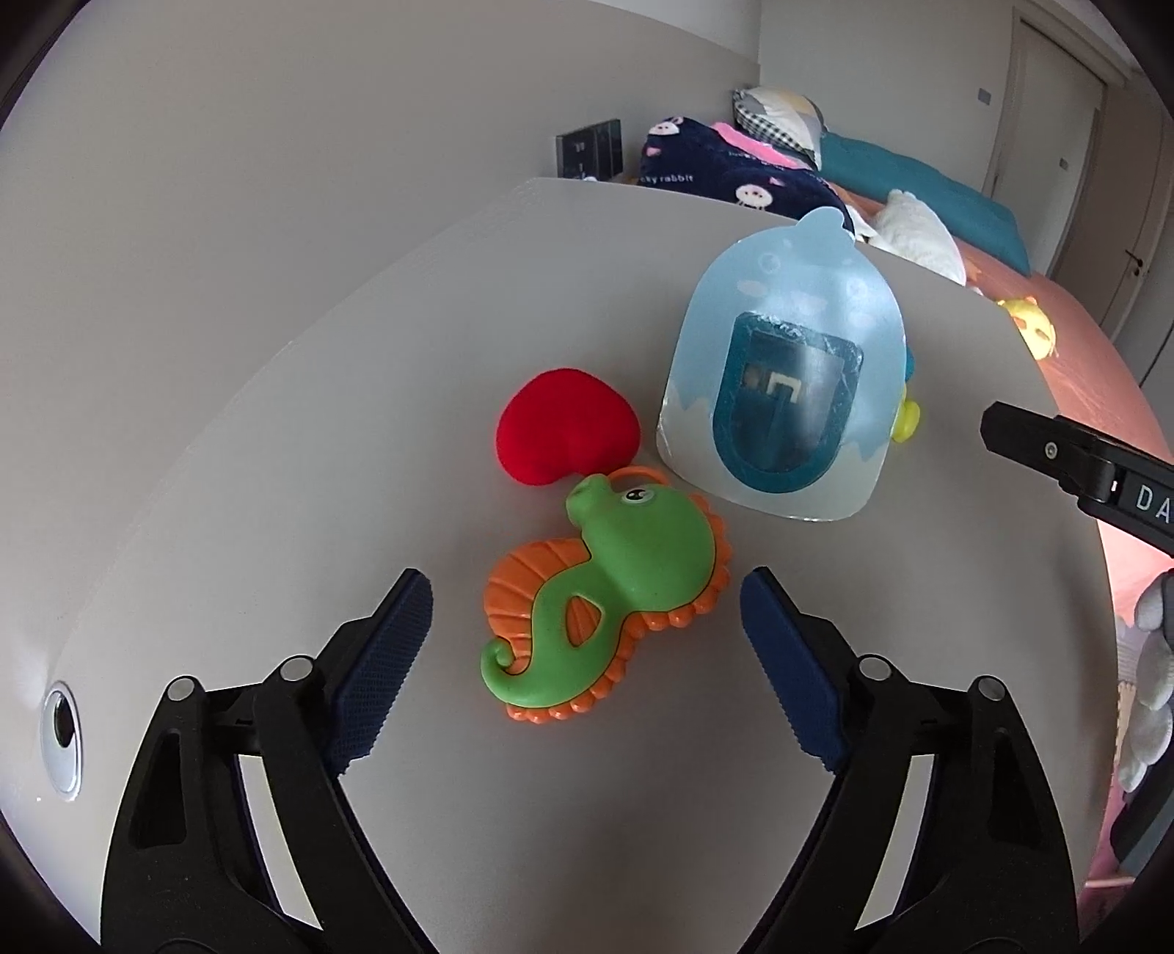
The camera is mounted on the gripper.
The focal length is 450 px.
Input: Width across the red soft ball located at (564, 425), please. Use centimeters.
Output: 4.6 cm
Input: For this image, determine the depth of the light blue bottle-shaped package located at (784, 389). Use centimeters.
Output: 13.7 cm
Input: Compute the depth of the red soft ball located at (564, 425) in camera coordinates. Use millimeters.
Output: 144 mm
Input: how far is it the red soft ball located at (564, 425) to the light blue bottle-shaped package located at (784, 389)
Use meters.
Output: 0.073 m
